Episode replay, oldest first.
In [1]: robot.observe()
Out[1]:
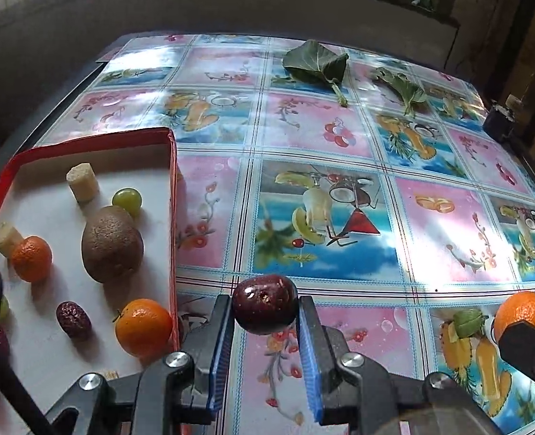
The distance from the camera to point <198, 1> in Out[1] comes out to 983 millimeters.
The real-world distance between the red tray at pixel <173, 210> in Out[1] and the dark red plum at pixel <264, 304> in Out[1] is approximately 136 millimeters.
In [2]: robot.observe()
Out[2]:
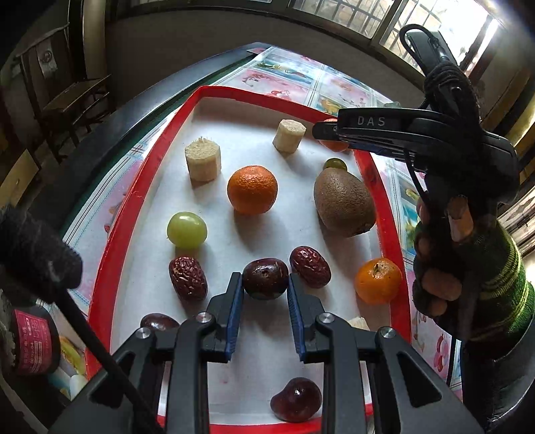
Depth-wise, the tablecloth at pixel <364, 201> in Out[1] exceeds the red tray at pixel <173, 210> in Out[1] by 55 millimeters.
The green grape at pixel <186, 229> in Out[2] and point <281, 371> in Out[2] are 108 millimeters apart.
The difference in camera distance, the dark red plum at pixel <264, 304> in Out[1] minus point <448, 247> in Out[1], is -140 millimeters.
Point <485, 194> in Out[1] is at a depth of 305 millimeters.
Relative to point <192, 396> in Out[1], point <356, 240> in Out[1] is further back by 176 millimeters.
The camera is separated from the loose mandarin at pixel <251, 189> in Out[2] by 133 millimeters.
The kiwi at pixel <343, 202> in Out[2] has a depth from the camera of 141 millimeters.
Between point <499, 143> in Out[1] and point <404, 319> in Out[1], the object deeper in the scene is point <499, 143> in Out[1].
